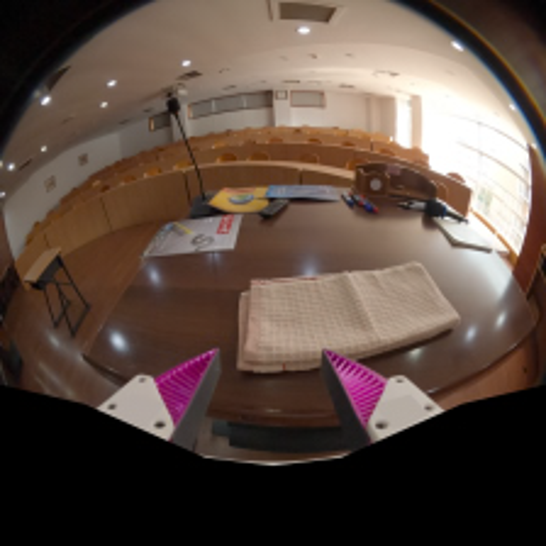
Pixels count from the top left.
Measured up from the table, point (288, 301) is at 16 millimeters.
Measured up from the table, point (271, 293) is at 17 millimeters.
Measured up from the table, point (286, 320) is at 17 millimeters.
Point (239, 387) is 0 millimeters above the table.
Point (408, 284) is 18 millimeters above the table.
